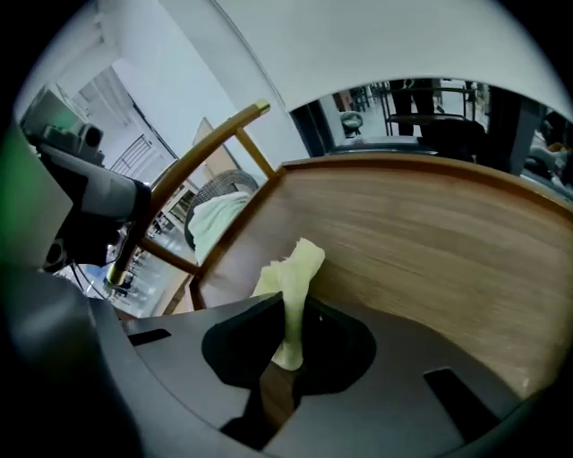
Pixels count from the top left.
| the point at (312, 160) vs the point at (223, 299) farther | The point at (312, 160). |
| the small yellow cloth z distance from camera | 10.9 centimetres. |
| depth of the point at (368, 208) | 12.1 centimetres. |
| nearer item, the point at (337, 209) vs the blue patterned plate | Blue patterned plate not found. |
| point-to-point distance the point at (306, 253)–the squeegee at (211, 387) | No squeegee in view. |
